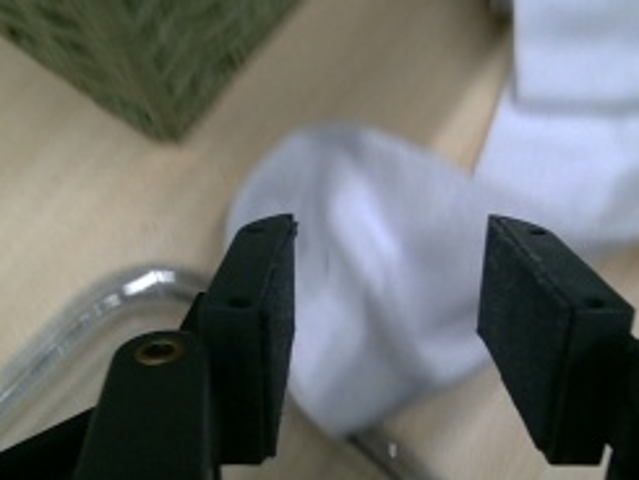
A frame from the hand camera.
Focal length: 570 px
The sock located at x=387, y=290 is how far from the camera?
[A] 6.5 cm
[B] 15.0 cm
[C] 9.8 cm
B
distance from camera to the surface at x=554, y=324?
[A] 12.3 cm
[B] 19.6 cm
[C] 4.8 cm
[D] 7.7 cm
D
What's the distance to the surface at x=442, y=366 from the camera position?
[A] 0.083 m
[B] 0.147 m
B
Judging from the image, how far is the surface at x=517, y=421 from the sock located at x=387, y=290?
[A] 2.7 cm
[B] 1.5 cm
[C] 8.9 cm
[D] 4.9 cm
D
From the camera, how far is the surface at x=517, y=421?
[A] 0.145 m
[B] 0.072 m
A
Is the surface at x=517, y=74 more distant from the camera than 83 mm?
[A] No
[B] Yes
B
